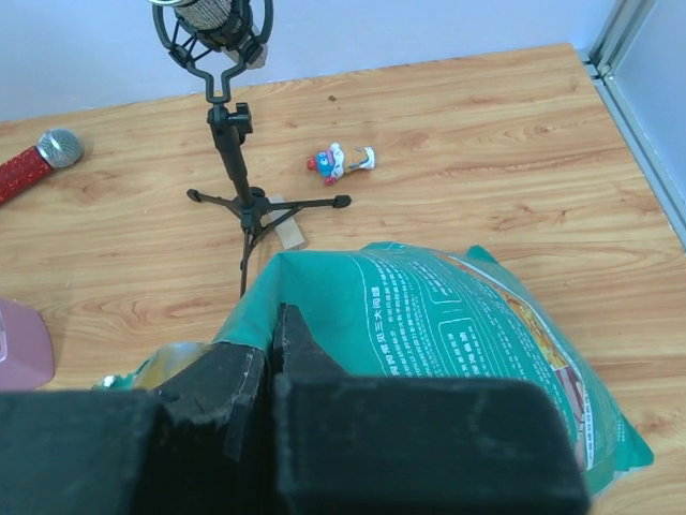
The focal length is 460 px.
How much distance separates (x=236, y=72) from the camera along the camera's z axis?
0.358m

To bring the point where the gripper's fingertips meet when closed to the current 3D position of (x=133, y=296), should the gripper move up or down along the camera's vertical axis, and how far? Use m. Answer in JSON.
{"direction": "down", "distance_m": 0.027}

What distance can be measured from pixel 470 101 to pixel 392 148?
0.426 feet

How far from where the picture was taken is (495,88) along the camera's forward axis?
0.636 m

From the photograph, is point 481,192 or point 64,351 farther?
point 481,192

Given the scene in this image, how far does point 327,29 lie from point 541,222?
1.185 feet

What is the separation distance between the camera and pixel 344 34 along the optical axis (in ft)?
2.011

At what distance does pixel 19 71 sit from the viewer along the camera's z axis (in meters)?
0.581

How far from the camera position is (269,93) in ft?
2.124

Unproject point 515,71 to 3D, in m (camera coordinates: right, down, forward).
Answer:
(0.232, -0.253, 0.650)

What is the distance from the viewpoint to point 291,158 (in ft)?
1.936

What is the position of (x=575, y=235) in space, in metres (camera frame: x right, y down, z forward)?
(0.249, -0.024, 0.525)

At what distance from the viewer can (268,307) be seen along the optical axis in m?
0.131

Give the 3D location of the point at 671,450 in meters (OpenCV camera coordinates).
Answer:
(0.278, 0.164, 0.421)

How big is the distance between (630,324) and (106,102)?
714 millimetres

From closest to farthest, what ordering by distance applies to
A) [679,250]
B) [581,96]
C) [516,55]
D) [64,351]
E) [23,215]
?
[64,351]
[679,250]
[23,215]
[581,96]
[516,55]

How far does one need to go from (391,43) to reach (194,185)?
33.0 cm

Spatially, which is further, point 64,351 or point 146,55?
point 146,55

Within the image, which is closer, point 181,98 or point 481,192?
point 481,192

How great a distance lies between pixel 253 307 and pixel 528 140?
0.551 metres

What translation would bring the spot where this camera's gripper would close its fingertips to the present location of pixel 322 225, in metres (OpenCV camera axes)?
(-0.004, -0.054, 0.391)

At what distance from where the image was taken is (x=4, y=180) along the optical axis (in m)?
0.544

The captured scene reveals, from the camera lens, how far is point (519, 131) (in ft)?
1.962

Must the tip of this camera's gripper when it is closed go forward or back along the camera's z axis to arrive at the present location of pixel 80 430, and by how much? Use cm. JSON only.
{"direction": "back", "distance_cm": 11.7}

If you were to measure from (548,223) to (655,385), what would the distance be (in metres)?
0.185

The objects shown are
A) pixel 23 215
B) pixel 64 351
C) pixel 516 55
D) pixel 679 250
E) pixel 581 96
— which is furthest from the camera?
pixel 516 55

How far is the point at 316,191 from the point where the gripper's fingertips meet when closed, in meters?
0.427
